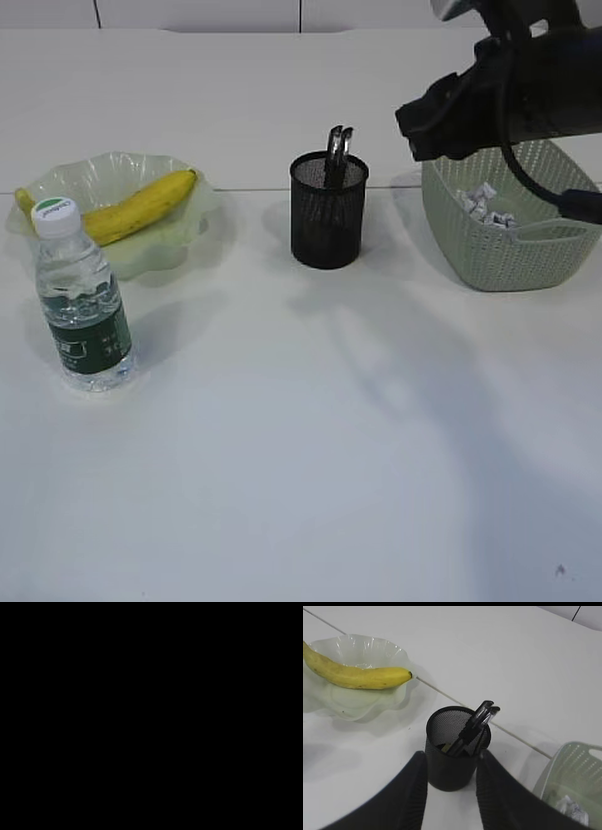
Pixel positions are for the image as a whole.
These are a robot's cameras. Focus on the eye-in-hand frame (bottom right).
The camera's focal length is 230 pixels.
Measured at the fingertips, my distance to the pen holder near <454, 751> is twenty centimetres.
